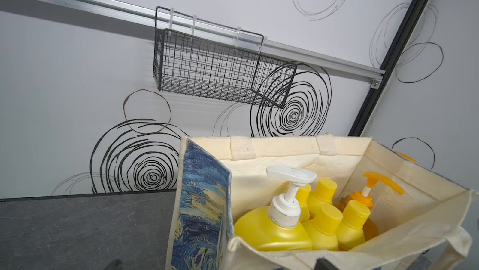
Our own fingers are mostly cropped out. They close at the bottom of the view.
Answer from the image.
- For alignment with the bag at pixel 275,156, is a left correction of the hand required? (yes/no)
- no
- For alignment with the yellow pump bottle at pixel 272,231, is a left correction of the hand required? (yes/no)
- no
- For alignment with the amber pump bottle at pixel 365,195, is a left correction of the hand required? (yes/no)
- no
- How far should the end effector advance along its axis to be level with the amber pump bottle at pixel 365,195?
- 20.1 centimetres
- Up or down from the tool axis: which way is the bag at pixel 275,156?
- down
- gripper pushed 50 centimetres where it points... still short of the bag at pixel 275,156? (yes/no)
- no
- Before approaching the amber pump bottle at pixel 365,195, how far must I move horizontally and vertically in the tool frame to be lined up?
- 24.0 centimetres to the right and 12.0 centimetres down
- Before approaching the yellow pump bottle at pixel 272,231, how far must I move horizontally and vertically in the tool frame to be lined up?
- 6.3 centimetres to the right and 9.8 centimetres down
